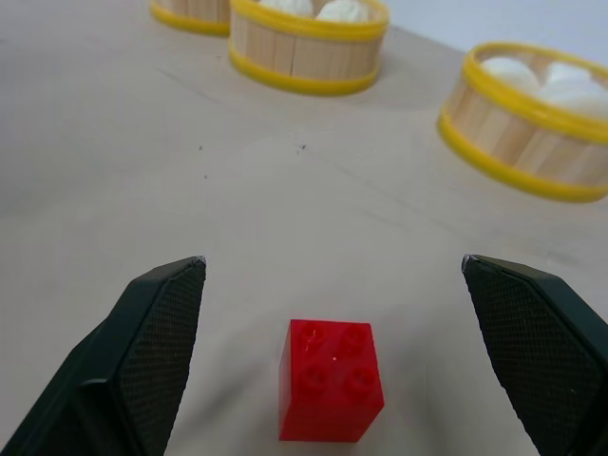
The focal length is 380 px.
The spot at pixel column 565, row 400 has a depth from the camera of 6.4cm.
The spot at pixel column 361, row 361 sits 12.2cm from the camera.
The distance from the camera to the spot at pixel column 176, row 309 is 7.9cm.
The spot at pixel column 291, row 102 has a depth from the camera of 33.1cm.
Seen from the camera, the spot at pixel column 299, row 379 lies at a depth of 11.5cm.
